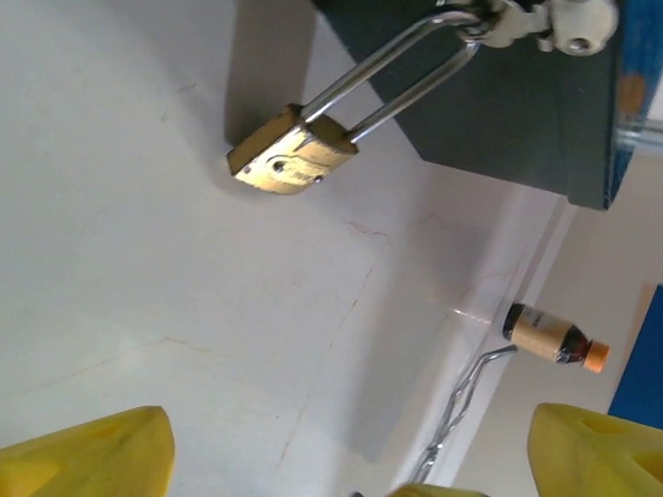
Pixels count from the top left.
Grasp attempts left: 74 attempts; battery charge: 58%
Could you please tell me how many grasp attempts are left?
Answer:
74 attempts
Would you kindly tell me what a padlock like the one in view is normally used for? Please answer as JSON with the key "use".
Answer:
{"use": "securing things such as doors, boxes or lockers so they can't be opened without unlocking it"}
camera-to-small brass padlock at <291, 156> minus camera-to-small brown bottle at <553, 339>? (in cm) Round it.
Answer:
-35 cm
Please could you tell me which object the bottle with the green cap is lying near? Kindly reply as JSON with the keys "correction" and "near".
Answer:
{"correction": "the bottle's cap is orange, not green", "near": "a shiny bent metal piece"}
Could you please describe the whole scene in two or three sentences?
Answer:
A brass padlock with a long silver shackle hangs from metal fittings on a dark, box-like object above a pale surface with faint reddish marks. To the right are a small dark bottle with an orange cap, a shiny bent metal piece and part of something blue. Yellow gripper parts show along the bottom edge.
